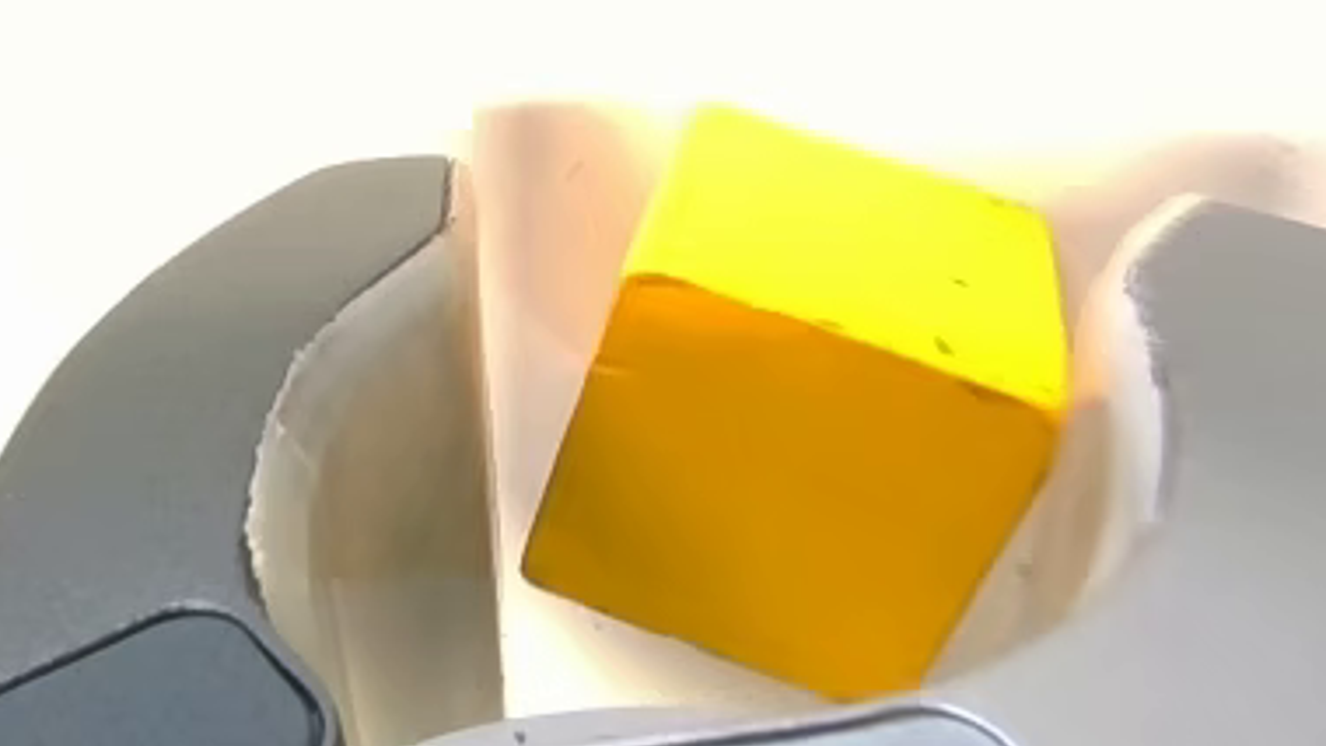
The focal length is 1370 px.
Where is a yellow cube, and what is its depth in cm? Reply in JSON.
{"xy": [809, 439], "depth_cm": 11.8}
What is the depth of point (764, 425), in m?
0.119
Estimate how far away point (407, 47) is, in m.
0.157
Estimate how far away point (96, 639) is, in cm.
7.3
